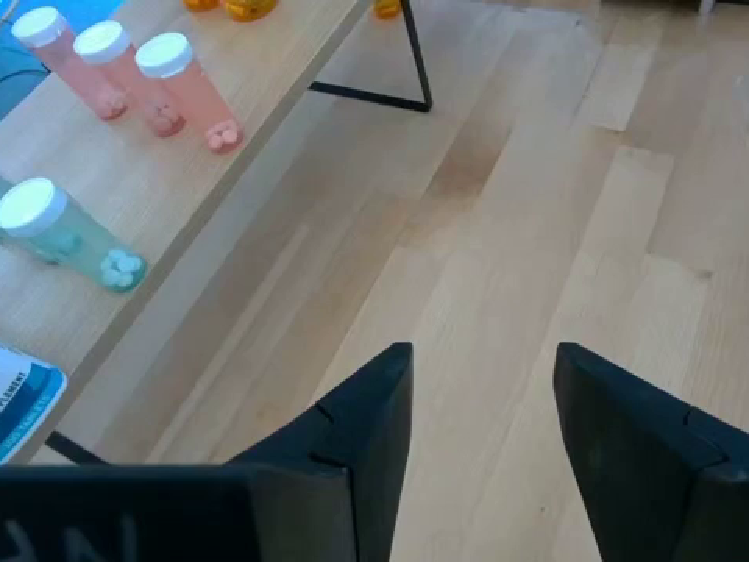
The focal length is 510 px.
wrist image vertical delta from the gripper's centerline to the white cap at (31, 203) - up: 0.016 m
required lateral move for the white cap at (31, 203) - left
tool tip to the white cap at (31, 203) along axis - 0.110 m
